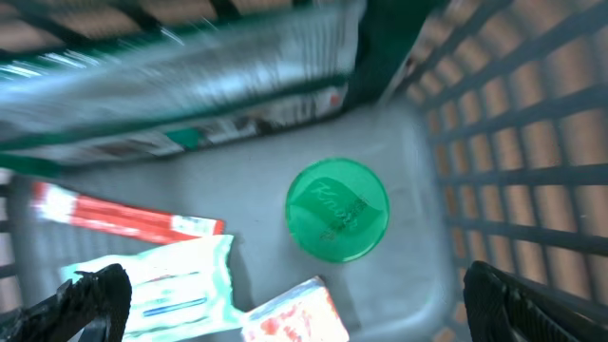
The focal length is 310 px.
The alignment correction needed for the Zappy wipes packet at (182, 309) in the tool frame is 97 millimetres to the left and 134 millimetres down.
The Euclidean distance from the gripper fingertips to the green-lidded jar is 96 millimetres.
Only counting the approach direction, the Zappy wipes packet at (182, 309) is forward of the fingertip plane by 101 millimetres.
